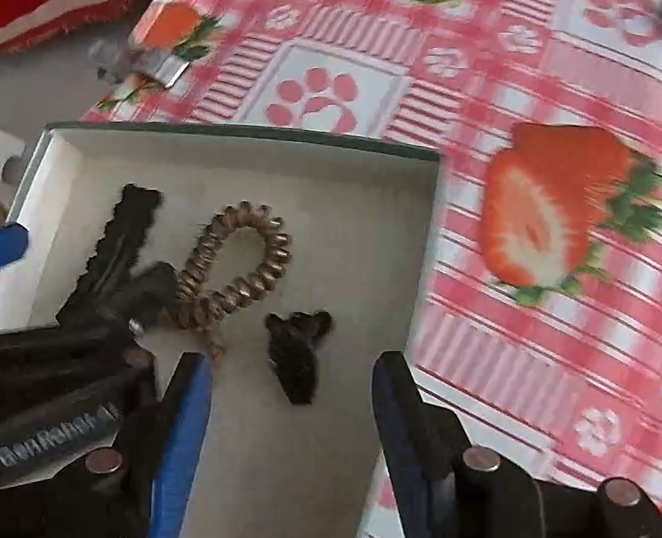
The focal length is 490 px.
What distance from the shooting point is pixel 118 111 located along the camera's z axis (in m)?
0.264

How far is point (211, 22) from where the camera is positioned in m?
0.266

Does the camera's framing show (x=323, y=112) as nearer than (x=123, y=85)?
Yes

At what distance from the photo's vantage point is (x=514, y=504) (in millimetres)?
69

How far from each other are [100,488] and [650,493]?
0.625ft

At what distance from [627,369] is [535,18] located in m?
0.171

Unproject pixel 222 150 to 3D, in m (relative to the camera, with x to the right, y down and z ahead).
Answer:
(-0.048, -0.052, 0.209)

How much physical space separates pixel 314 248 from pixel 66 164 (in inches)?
6.08

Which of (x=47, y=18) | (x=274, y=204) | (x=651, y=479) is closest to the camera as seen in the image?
(x=651, y=479)

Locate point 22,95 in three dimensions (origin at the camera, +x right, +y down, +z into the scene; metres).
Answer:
(-0.820, -0.460, 1.076)

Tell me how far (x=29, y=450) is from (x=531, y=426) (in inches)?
6.57

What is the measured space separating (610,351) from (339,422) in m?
0.109

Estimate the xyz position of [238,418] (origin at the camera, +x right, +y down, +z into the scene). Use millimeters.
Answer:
(-37, 61, 192)

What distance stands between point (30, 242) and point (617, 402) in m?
0.288

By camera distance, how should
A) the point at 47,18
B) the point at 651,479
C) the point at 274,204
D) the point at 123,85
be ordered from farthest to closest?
the point at 47,18, the point at 123,85, the point at 274,204, the point at 651,479

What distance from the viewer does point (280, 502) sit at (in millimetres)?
179

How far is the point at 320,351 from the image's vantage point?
192 millimetres

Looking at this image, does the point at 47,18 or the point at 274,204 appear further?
the point at 47,18

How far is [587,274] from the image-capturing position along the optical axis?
0.178 metres

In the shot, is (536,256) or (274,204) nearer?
(536,256)

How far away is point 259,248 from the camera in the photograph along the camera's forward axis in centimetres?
20.7

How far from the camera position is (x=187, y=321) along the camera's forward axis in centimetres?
19.9

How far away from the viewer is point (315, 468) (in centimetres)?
18.0
